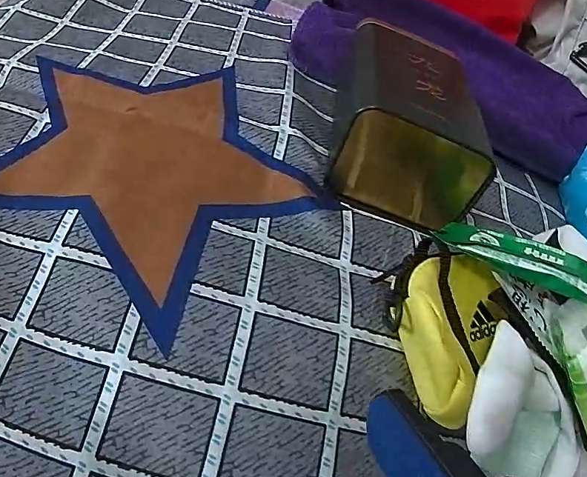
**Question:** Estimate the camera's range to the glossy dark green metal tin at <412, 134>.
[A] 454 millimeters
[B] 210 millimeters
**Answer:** B

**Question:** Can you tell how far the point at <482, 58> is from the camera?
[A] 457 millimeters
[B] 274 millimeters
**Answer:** A

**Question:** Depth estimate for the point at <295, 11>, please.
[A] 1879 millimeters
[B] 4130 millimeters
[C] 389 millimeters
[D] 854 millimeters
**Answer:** C

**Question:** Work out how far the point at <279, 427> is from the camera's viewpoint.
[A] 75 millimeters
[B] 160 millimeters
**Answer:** B

